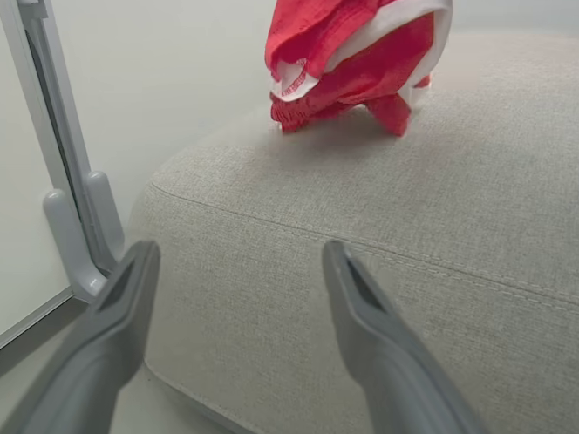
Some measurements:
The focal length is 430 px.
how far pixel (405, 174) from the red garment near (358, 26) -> 0.112 m
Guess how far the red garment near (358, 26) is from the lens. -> 0.305 m
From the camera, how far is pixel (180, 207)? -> 0.369 m
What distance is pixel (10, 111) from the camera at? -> 0.519 m
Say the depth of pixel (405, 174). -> 0.328 m
